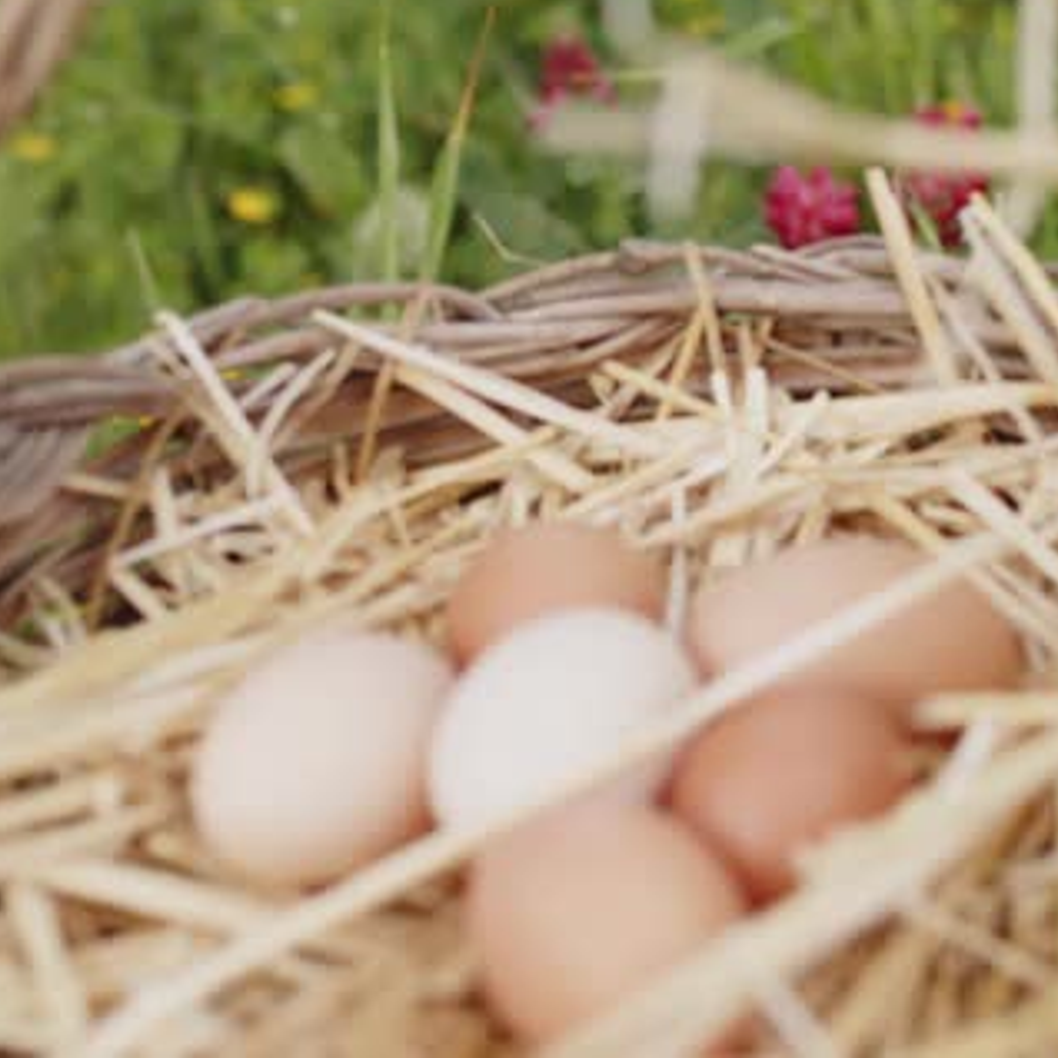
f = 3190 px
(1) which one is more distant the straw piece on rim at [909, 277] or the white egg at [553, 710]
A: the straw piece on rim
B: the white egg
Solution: A
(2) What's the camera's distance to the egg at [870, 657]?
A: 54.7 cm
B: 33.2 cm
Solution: A
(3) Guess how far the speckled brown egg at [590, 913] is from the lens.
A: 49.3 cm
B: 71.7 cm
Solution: A
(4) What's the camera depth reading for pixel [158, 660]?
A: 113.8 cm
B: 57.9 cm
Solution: B
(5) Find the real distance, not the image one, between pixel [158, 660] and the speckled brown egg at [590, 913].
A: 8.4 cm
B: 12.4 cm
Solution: B
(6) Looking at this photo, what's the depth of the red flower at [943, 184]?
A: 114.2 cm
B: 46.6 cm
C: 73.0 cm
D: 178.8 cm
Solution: C
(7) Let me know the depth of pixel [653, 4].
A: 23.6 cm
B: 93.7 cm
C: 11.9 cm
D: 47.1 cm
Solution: B
